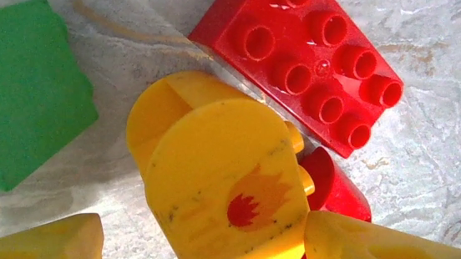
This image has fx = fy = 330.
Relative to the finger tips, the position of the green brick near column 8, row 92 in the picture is higher.
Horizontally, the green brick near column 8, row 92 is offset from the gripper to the left.
